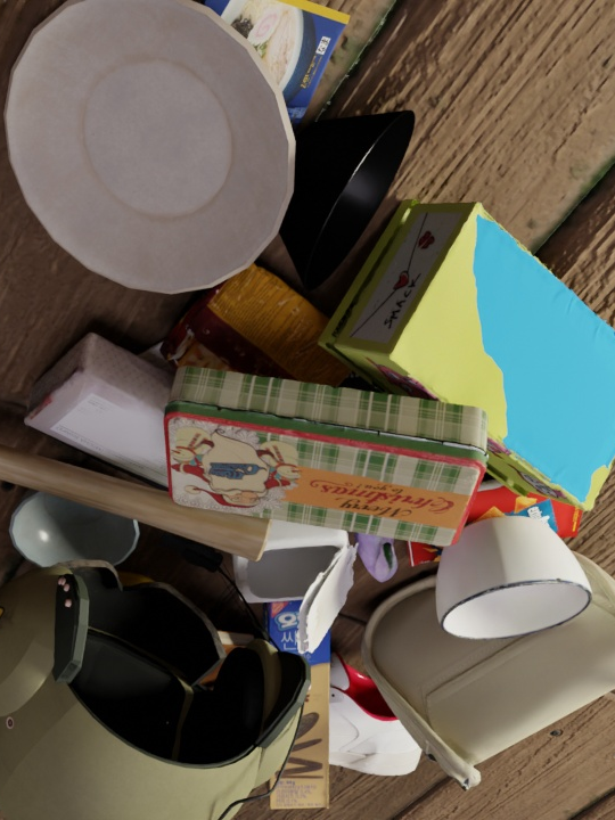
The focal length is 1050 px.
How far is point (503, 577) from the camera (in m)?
0.793
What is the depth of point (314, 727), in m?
0.919
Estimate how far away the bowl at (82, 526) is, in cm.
87.0
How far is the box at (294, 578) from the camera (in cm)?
85.1
